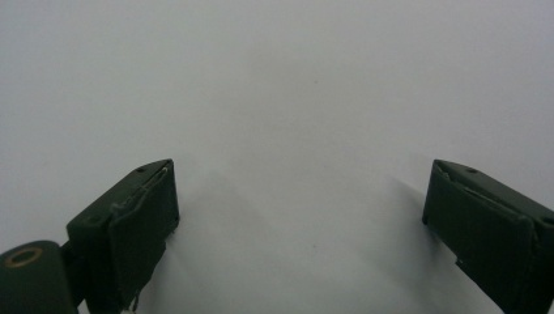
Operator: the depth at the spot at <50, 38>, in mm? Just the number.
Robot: 144
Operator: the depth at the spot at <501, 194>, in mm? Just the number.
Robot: 64
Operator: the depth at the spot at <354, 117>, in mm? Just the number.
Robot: 120
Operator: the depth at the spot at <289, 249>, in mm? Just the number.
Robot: 95
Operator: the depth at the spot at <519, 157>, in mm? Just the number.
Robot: 112
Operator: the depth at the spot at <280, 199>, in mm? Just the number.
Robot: 104
